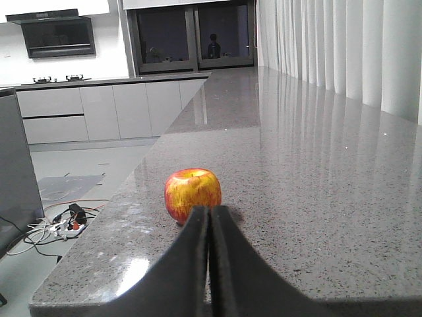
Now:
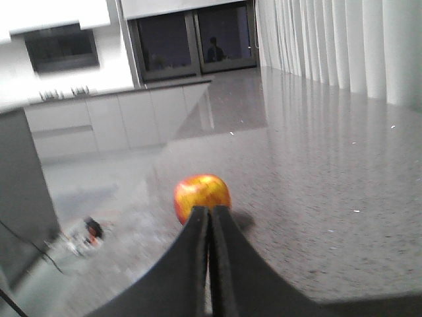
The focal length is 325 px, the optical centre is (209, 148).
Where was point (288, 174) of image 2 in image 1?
[279, 173]
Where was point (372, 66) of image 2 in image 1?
[369, 73]
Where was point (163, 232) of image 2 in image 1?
[151, 221]
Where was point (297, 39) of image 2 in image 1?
[296, 42]
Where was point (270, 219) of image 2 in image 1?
[259, 217]
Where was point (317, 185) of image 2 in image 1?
[307, 187]
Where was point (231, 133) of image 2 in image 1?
[225, 130]
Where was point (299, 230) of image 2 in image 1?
[286, 230]
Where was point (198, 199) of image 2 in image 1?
[190, 192]
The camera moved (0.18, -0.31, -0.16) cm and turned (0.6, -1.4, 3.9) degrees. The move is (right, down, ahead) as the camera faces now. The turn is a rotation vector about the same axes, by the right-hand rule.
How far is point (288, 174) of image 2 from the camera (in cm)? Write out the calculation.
Match in image 1: (279, 173)
Lens distortion: small
With the camera's turn undone = (279, 173) rotated by (-0.6, 1.4, -3.9) degrees = (289, 171)
Disparity in y = 171 - 174 = -3 px, too small to triangulate
Depth by eye ≈ 55.7 cm
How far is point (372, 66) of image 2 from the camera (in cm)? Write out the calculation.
Match in image 1: (369, 73)
Lens distortion: small
With the camera's turn undone = (369, 73) rotated by (-0.6, 1.4, -3.9) degrees = (373, 65)
Disparity in x = 373 - 372 = 1 px, too small to triangulate
Depth by eye ≈ 107.4 cm
